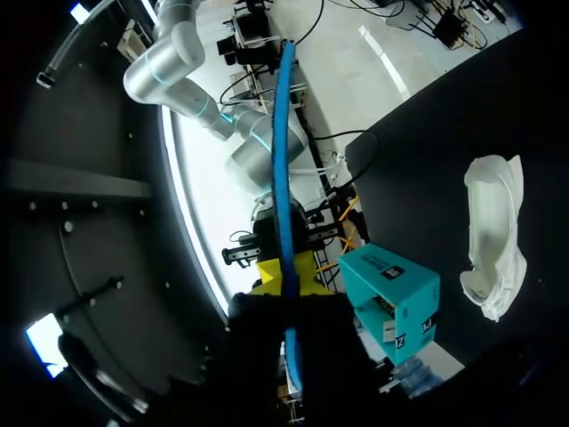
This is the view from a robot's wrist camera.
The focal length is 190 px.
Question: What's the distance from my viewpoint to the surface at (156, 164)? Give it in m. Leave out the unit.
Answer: 2.641

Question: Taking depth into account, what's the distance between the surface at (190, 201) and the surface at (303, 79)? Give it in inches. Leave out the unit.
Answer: 109.8

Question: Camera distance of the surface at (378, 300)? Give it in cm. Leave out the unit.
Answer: 71.3

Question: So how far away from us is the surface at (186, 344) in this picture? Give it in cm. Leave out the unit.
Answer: 219.7

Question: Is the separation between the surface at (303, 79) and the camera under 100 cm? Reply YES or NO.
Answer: NO

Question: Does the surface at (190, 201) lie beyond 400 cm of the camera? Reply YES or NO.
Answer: NO

